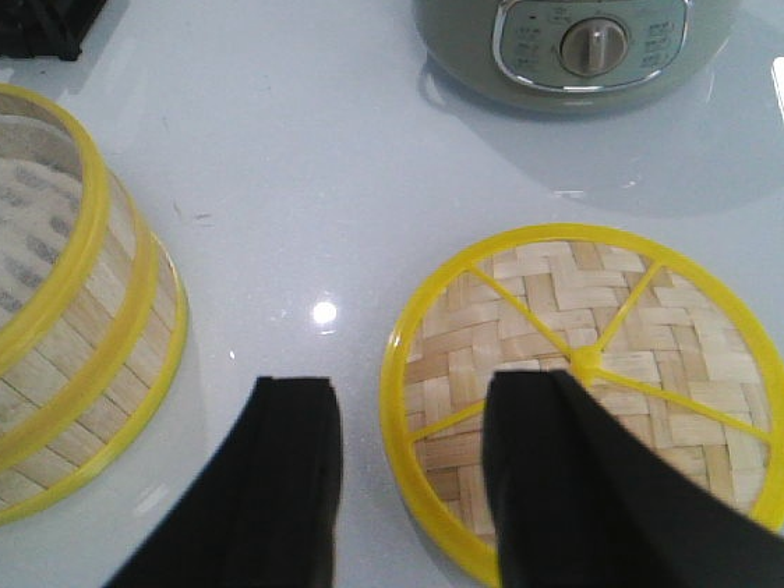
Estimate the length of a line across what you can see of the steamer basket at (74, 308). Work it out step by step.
Actual span ≈ 20.0 cm
Opposite edges: (72, 119), (72, 491)
Span in the image = 491 − 119 = 372 px
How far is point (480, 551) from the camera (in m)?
0.329
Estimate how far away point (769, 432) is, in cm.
34.9
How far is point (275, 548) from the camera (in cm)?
7.3
